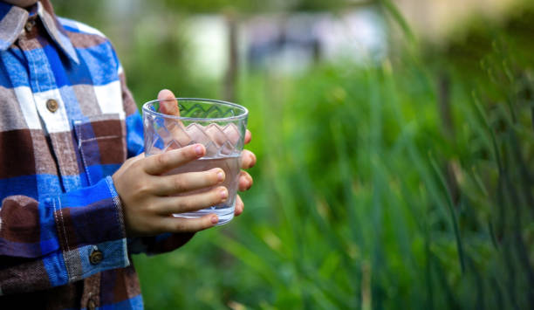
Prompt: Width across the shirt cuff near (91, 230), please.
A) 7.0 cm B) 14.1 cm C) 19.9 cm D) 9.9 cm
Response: A) 7.0 cm

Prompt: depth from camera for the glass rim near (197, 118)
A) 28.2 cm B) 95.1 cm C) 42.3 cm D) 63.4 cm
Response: D) 63.4 cm

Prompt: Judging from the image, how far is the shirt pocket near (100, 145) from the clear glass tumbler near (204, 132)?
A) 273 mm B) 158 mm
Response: B) 158 mm

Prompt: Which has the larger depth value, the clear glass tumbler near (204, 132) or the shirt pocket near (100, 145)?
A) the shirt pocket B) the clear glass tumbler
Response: A) the shirt pocket

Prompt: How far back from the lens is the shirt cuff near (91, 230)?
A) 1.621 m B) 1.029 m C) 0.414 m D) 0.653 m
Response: D) 0.653 m

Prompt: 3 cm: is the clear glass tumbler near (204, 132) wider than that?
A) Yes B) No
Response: A) Yes

